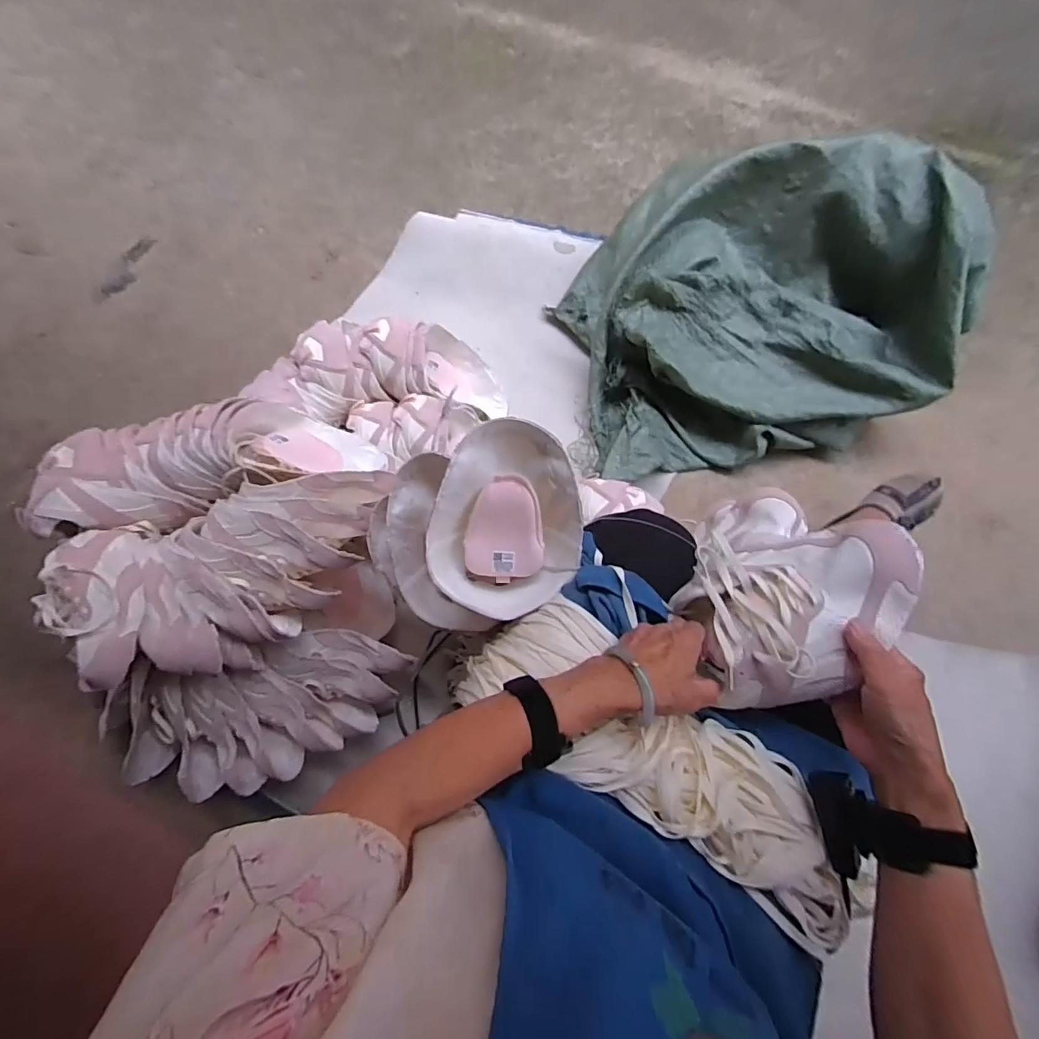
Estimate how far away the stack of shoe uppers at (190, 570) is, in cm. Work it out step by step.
Edge pixels: (32, 599), (385, 495)
Physical size ≈ 49.1 cm
Size in pixels = sqrt((385 - 32)^2 + (599 - 495)^2) = 368 px
Focal length ≈ 480 px
Depth = focal length * physical size / size in pixels = 480 * 49.1 / 368 = 64.0 cm
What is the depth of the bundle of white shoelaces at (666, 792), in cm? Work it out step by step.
Edge pixels: (491, 639), (872, 908)
Physical size ≈ 43.6 cm
Size in pixels = sqrt((872 - 491)^2 + (908 - 639)^2) = 466 px
Depth = focal length * physical size / size in pixels = 480 * 43.6 / 466 = 44.9 cm
